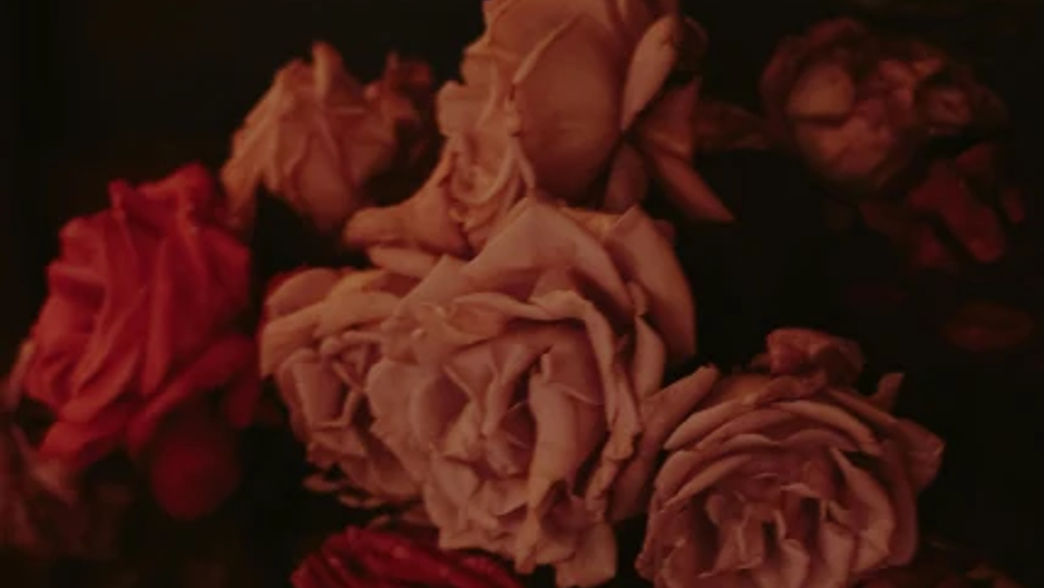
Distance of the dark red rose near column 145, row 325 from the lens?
0.892 m.
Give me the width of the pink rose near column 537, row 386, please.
0.092 m.
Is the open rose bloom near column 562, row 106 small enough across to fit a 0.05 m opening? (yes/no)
No.
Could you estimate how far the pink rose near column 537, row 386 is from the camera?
0.829 m.
